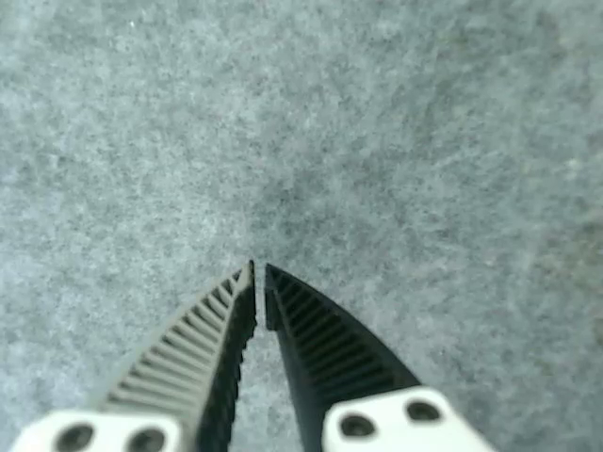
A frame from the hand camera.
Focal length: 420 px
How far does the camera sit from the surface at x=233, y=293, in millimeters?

108 mm

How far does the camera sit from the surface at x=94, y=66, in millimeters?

116 mm

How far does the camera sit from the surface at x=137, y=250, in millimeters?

130 mm

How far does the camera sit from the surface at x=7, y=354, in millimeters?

138 mm

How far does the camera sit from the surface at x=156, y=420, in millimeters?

69 mm

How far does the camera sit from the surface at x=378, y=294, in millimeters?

133 mm

